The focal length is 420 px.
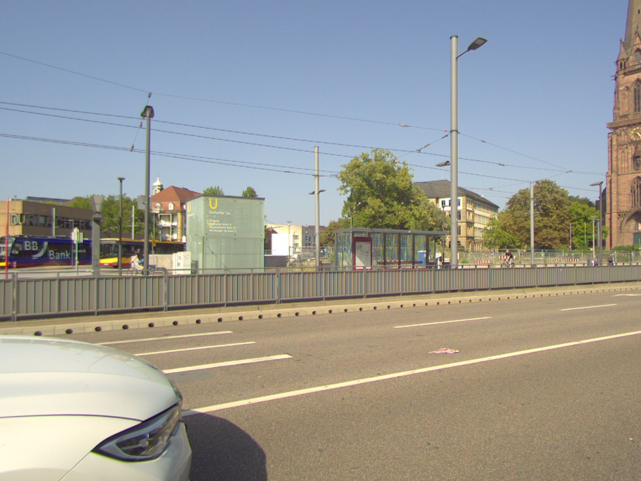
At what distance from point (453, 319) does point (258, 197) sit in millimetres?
15660

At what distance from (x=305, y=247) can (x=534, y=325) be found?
99.1 ft

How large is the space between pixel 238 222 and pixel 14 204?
4435 centimetres

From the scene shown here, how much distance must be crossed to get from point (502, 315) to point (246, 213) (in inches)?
611

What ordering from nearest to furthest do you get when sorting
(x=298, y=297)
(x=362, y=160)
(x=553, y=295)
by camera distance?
(x=298, y=297), (x=553, y=295), (x=362, y=160)

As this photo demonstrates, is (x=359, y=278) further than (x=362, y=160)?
No

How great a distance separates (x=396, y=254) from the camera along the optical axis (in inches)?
1063

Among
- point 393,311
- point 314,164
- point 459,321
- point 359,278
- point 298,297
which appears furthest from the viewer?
point 314,164

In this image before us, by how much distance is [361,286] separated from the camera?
41.7ft

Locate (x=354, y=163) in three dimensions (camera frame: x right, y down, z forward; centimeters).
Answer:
(657, -1422, 7970)

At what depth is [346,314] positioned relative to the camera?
10.2m

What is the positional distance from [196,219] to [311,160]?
282 inches

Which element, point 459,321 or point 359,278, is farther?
point 359,278

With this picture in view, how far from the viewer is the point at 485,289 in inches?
599

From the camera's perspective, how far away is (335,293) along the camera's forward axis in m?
12.9

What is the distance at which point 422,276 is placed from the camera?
13.9 metres

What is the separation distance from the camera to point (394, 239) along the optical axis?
2701 centimetres

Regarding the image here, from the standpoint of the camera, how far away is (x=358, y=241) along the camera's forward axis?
83.3 feet

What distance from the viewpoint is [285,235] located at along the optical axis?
50644mm

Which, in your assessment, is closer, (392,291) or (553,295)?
(392,291)

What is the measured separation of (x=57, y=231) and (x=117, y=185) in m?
45.8

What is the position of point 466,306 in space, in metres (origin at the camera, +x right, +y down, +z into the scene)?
(4.06, 1.77, 11.40)

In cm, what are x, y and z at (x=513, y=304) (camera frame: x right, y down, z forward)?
(568, 180, 1205)
